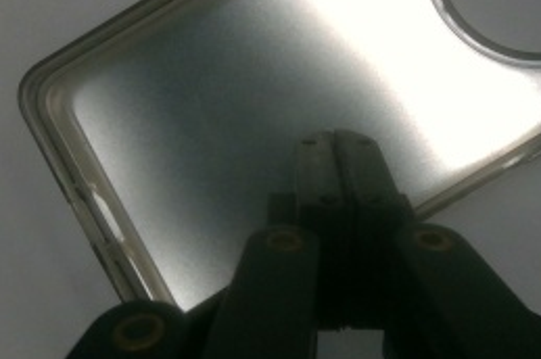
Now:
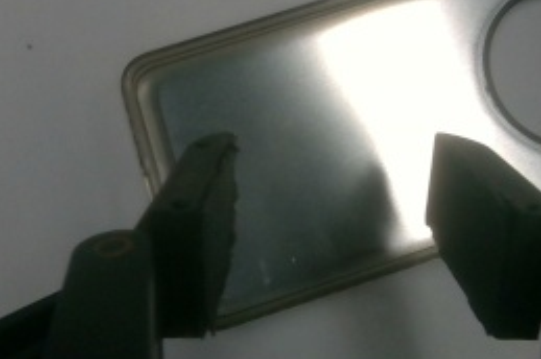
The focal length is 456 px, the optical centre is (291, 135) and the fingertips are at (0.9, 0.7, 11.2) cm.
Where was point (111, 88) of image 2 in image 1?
[15, 118]
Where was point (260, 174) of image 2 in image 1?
[205, 173]
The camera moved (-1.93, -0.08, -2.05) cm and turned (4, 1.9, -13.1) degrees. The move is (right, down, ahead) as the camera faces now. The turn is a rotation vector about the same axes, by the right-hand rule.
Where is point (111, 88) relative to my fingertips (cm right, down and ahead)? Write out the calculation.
In image 1: (15, 118)
Lens distortion: small
With the camera's turn undone = (15, 118) rotated by (-4, -1.9, 13.1) degrees = (3, 85)
Shift in x = 3 - 111 = -108 px
Pixels from centre = 3 - 291 = -288 px
Depth = (focal length · move right - pixels from centre · move ahead) / shift = (456 · (-1.93) - (-288) · (-2.05)) / (-108) = (-880.08 - 590.4) / (-108) = -1470.48 / (-108) = 13.6 cm
Right of the camera = (x - centre x) · depth / focal length = (111 - 291) · 13.6 / 456 = -5.4 cm
Down from the camera = (y - centre y) · depth / focal length = (88 - 135) · 13.6 / 456 = -1.4 cm
Offset = (right, down, depth) - fingertips = (-5.4, -1.4, 13.6) - (0.9, 0.7, 11.2) = (-6.3, -2.1, 2.4) cm
If I closed now, would that point be between the fingertips? no
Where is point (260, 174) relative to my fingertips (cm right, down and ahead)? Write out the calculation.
In image 1: (205, 173)
Lens distortion: small
With the camera's turn undone = (205, 173) rotated by (-4, -1.9, 13.1) degrees = (179, 183)
Shift in x = 179 - 260 = -81 px
Pixels from centre = 179 - 291 = -112 px
Depth = (focal length · move right - pixels from centre · move ahead) / shift = (456 · (-1.93) - (-112) · (-2.05)) / (-81) = (-880.08 - 229.6) / (-81) = -1109.68 / (-81) = 13.7 cm
Right of the camera = (x - centre x) · depth / focal length = (260 - 291) · 13.7 / 456 = -0.9 cm
Down from the camera = (y - centre y) · depth / focal length = (174 - 135) · 13.7 / 456 = 1.2 cm
Offset = (right, down, depth) - fingertips = (-0.9, 1.2, 13.7) - (0.9, 0.7, 11.2) = (-1.8, 0.5, 2.5) cm
If I closed now, would that point be between the fingertips? no
